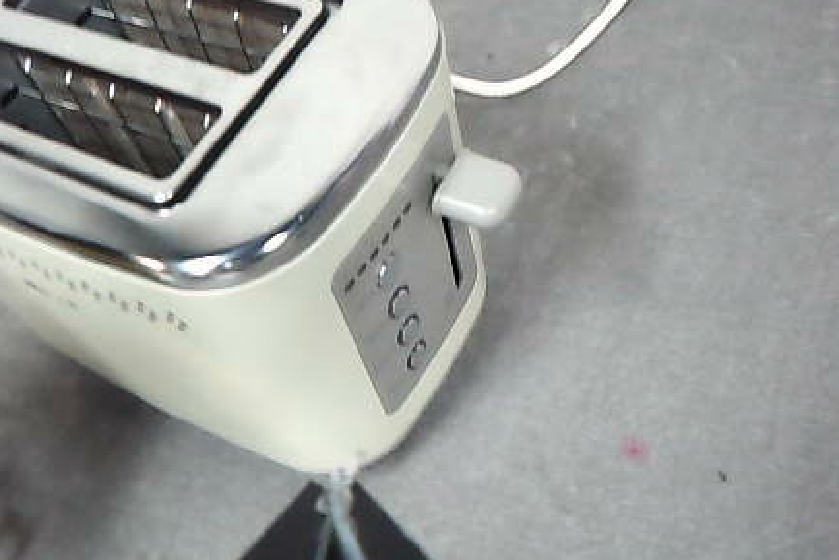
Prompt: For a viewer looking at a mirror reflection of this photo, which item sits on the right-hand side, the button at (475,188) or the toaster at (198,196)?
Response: the toaster

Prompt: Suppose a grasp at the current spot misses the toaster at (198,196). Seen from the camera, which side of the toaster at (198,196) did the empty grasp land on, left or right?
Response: right

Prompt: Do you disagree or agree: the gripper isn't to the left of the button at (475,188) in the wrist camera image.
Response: disagree

